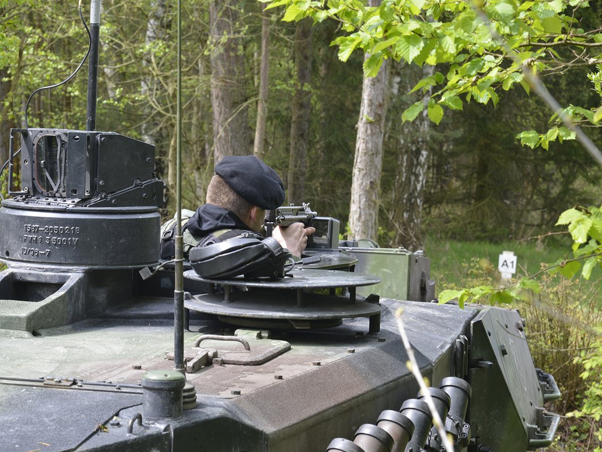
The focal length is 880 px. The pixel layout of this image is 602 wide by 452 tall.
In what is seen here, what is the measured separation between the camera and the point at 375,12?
4495 mm

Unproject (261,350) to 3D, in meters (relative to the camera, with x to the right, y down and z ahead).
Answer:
(-0.17, 0.52, 3.69)

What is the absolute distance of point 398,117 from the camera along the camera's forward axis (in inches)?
640

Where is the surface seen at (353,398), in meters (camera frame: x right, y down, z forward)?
(0.21, 0.67, 3.45)

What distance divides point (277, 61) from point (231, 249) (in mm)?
14014

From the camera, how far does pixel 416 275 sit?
6406 millimetres

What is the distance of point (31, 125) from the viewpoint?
1646 cm

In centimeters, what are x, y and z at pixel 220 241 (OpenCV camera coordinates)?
(-40, 8, 432)

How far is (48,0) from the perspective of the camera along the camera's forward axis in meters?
15.6

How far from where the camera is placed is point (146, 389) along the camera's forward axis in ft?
8.68

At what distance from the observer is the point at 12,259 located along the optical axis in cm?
436

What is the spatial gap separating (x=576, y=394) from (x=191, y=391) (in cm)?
686

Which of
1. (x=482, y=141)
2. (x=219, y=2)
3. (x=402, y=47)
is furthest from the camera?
(x=482, y=141)

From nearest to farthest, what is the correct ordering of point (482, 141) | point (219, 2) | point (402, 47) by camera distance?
point (402, 47)
point (219, 2)
point (482, 141)

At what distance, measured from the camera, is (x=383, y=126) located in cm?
1217

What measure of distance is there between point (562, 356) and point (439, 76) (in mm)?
4882

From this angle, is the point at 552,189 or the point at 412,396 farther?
the point at 552,189

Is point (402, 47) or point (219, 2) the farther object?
point (219, 2)

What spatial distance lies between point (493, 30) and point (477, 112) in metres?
17.2

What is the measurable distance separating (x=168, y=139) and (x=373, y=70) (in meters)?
13.9

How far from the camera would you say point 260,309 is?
154 inches

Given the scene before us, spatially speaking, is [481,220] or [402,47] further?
[481,220]

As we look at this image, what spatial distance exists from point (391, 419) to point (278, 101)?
15908 millimetres
